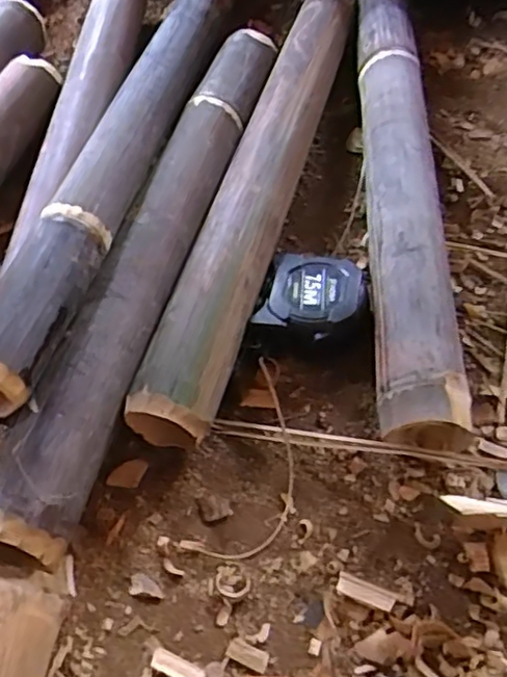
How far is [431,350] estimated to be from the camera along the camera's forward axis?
444 mm

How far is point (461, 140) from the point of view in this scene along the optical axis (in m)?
0.66

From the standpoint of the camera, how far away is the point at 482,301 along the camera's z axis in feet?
1.79

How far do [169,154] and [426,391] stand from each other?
293mm

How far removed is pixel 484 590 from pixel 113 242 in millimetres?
344

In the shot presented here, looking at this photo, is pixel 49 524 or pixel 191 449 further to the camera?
pixel 191 449

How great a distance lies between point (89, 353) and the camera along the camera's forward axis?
0.45 metres

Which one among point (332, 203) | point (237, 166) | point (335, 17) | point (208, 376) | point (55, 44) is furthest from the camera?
point (55, 44)

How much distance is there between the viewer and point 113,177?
1.710 ft

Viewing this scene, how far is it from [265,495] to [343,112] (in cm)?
42.5

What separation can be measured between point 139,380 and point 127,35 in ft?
1.40

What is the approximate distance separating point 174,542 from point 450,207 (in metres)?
0.39

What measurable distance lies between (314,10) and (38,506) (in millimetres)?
581

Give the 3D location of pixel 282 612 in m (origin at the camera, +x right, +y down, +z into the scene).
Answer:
(0.017, 0.166, 0.404)

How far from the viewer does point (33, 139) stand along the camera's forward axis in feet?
2.12

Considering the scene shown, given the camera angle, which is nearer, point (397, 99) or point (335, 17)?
point (397, 99)

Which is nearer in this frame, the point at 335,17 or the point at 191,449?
the point at 191,449

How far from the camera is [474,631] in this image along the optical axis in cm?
39.3

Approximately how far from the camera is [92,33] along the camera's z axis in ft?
2.21

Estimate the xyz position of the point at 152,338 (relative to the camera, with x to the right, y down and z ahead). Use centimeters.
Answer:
(-7.2, 0.0, 47.4)

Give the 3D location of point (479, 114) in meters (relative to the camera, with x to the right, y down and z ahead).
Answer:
(0.230, -0.227, 0.689)

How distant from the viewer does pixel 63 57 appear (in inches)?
29.80

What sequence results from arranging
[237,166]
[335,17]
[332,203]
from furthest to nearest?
[335,17] > [332,203] > [237,166]
